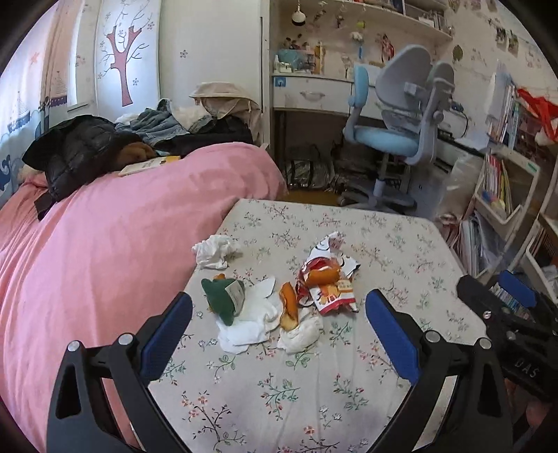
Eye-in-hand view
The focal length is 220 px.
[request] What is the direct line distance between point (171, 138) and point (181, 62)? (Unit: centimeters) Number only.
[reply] 58.4
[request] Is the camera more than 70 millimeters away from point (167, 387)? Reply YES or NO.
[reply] YES
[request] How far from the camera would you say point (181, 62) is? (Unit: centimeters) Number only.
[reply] 81.1
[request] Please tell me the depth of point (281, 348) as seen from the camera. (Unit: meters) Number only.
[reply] 0.229
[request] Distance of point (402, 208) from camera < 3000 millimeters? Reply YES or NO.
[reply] YES
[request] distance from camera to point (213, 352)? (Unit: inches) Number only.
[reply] 8.6
